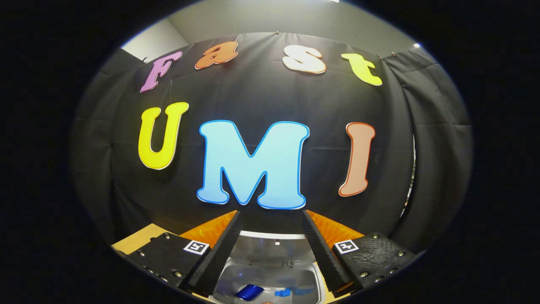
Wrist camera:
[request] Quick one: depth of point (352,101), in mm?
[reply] 391 millimetres
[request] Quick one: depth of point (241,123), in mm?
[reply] 385 millimetres
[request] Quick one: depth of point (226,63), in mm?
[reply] 399 millimetres
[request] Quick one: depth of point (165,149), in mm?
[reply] 381 millimetres
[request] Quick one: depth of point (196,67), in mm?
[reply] 401 millimetres
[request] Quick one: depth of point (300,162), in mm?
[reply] 375 millimetres
